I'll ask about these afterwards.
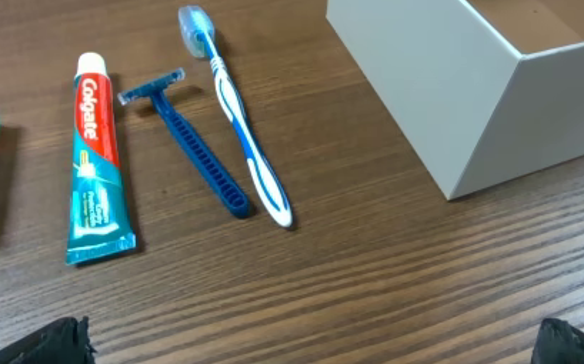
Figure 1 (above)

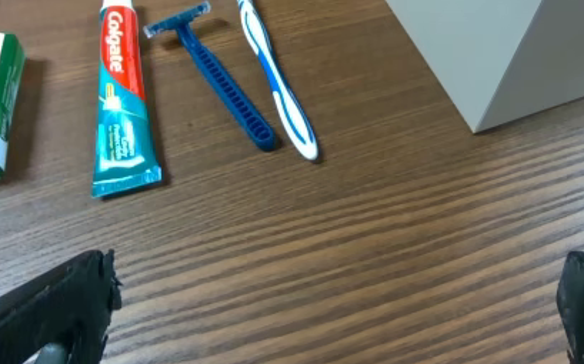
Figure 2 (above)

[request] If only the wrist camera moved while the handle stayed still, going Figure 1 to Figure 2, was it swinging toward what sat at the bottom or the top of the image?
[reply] the bottom
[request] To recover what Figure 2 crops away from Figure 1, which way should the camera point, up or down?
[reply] up
